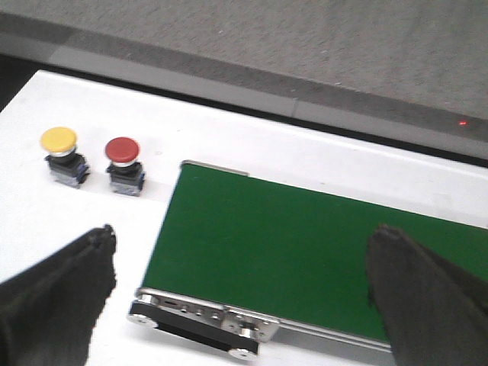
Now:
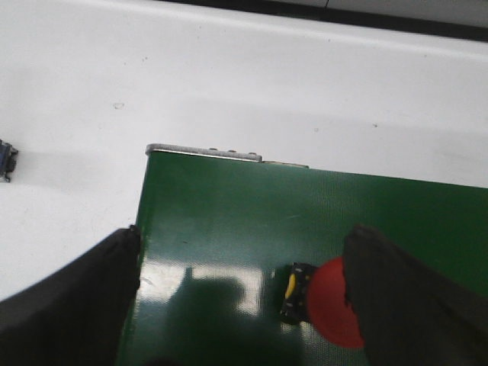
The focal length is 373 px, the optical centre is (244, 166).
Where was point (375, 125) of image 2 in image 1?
[322, 183]
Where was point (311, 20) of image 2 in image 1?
[284, 123]
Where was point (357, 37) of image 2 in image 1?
[312, 135]
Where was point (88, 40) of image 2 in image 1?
[144, 117]
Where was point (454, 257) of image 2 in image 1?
[358, 238]
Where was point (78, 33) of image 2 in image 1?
[138, 113]
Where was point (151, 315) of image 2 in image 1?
[174, 245]
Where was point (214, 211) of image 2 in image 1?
[217, 198]
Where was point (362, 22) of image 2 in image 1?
[315, 128]
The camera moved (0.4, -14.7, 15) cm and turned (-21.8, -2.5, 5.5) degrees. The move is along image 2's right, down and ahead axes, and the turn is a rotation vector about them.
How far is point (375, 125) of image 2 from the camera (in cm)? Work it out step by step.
Match in image 1: (322, 183)
Lens distortion: small
With the camera's turn undone = (322, 183) rotated by (21.8, 2.5, -5.5) degrees = (339, 27)
Shift in y = 27 - 125 = -98 px
Pixels from centre = 27 - 166 = -139 px
Depth = (focal length * move down - pixels from centre * move ahead) / shift = (373 * (-14.7) - (-139) * 15) / (-98) = (-5483.1 - (-2085)) / (-98) = -3398.1 / (-98) = 34.7 cm
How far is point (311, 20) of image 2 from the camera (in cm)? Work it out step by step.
Match in image 1: (284, 123)
Lens distortion: small
With the camera's turn undone = (284, 123) rotated by (21.8, 2.5, -5.5) degrees = (295, -41)
Shift in y = -41 - 20 = -61 px
Pixels from centre = -41 - 166 = -207 px
Depth = (focal length * move down - pixels from centre * move ahead) / shift = (373 * (-14.7) - (-207) * 15) / (-61) = (-5483.1 - (-3105)) / (-61) = -2378.1 / (-61) = 39.0 cm
